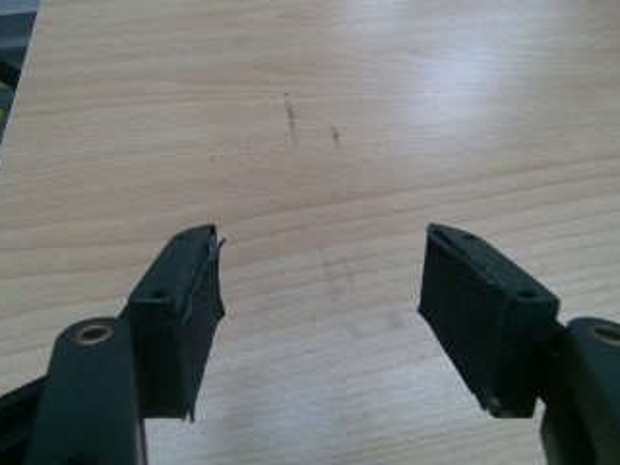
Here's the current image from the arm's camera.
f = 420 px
The spot at (x=117, y=28) is more remote from the camera than the spot at (x=225, y=372) by 114 mm.
The extra depth of the spot at (x=526, y=90) over the spot at (x=365, y=219) is 59 mm.
The spot at (x=62, y=349) lies at roughly 61 mm from the camera.
From where the picture was taken, the spot at (x=398, y=433) is about 140 mm away.
Seen from the camera, the spot at (x=553, y=243) lies at a depth of 188 mm.
A straight line from the spot at (x=365, y=219) to the spot at (x=553, y=243) would be 80 mm long.
